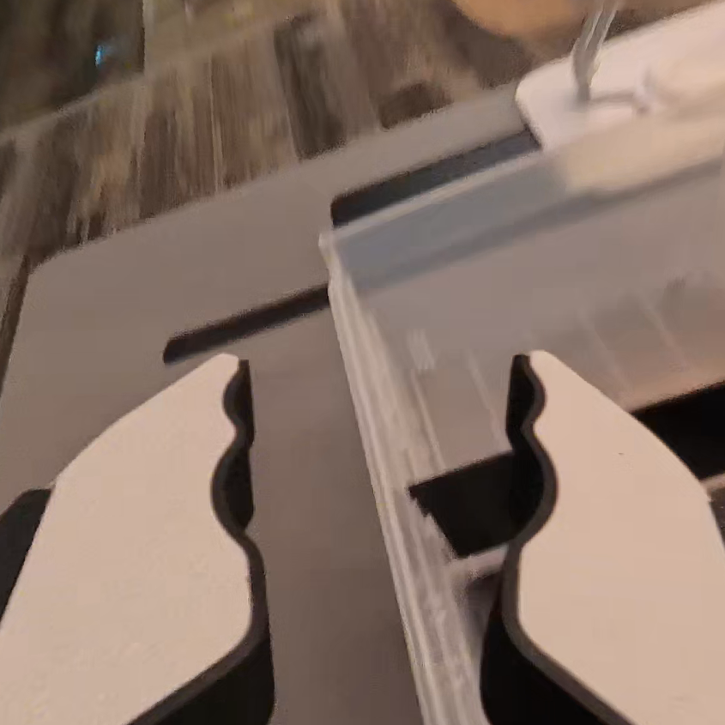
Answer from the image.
**is the surface at 268,570 closer than 30 centimeters to the camera
Write 1 for yes and 0 for no.**
0

**camera to the surface at 115,172 distance pls
(Unit: centimeters) Roughly is fine.**
232 centimeters

**Please compare the surface at 404,574 and the surface at 338,622 and say which is nearer to the camera.**
The surface at 404,574

**Which would the camera see as farther away: the surface at 13,391 or the surface at 652,471?**
The surface at 13,391

**depth from camera for the surface at 657,375
(Unit: centimeters) Roughly is fine.**
36 centimeters

**How far off is the surface at 338,622 from the surface at 652,471? (Unit: centimeters) Roughly is fine.**
26 centimeters

